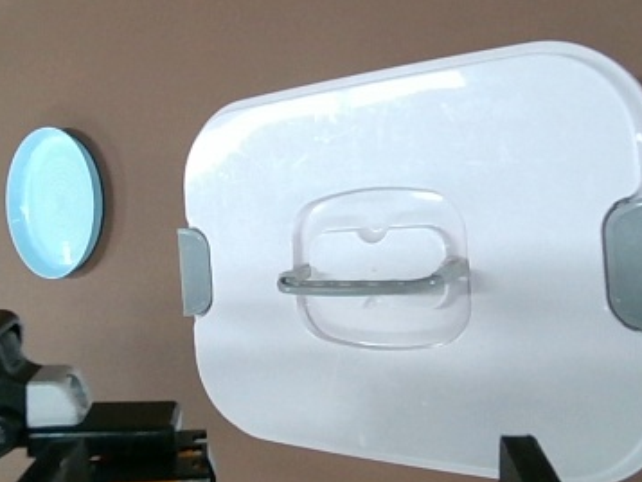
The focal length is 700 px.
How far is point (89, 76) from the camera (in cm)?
82.3
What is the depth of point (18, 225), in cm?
89.4
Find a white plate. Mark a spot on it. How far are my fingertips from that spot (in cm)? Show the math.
Where the fingertips would meet: pixel (294, 450), depth ≈ 16.4 cm
White plate: pixel (54, 198), depth ≈ 86.0 cm
Ahead = object depth - fingertip depth = 86.0 - 16.4 = 69.6 cm
Right of the fingertips ≈ -34.3 cm
Down from the fingertips ≈ -5.8 cm
Straight-line distance = √(ahead² + right² + down²) = √(69.6² + (-34.3)² + (-5.8)²) = 77.8 cm
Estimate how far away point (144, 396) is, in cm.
78.0
